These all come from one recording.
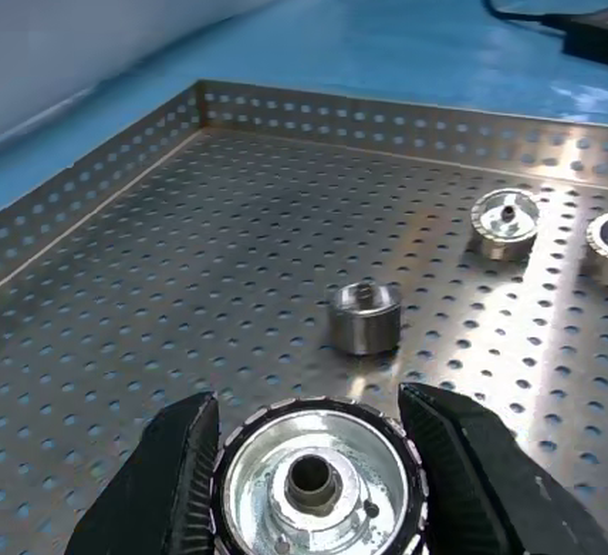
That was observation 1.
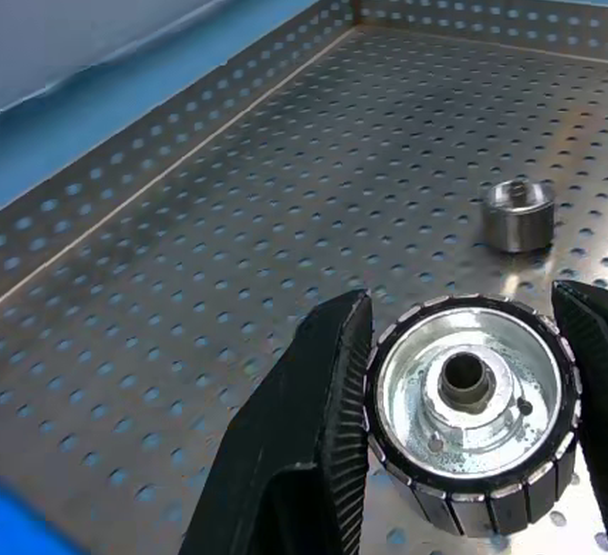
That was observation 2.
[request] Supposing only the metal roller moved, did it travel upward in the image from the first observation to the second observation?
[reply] Yes
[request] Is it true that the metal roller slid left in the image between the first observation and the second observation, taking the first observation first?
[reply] No
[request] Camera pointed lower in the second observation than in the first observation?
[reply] Yes
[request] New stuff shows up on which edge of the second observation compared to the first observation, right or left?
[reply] Left
